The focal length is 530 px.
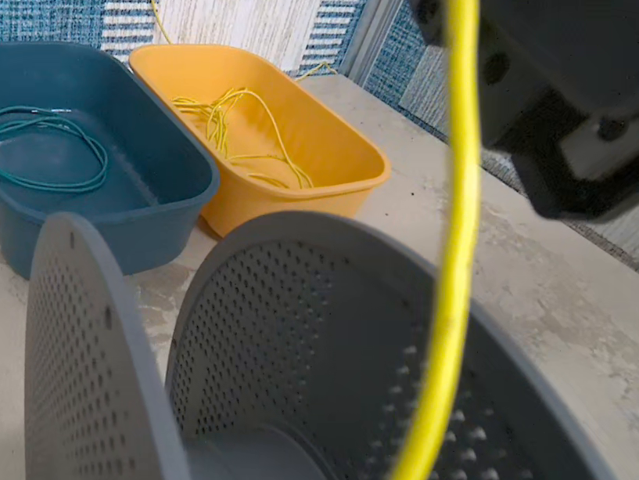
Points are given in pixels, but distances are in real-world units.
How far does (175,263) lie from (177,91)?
0.240 m

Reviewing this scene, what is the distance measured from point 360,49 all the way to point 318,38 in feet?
0.259

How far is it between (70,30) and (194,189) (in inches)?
11.03

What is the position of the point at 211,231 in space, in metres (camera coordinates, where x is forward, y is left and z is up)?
(0.435, 0.090, 0.007)

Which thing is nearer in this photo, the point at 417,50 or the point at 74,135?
the point at 74,135

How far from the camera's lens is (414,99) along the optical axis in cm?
84.7

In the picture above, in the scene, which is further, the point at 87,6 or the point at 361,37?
the point at 361,37

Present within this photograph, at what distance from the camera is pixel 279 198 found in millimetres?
397

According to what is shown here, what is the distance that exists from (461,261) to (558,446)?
0.052 meters

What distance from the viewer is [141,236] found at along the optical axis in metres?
0.324

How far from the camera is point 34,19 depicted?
492mm

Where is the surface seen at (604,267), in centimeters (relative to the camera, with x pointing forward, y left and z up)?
(64.3, -25.7, -2.8)

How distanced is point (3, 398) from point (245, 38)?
0.577 meters

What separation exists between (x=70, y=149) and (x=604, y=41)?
1.434ft

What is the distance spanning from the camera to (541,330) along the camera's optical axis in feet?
1.684

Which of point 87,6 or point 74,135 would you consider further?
point 87,6

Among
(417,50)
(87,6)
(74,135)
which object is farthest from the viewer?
(417,50)

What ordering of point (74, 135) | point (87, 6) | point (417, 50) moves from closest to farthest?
point (74, 135)
point (87, 6)
point (417, 50)

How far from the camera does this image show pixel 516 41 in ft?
0.315

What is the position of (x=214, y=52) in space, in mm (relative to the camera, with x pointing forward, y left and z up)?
(566, 113, 187)

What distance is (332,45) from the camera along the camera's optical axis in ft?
2.752

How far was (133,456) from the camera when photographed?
0.074 metres

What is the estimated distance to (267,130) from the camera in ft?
1.898
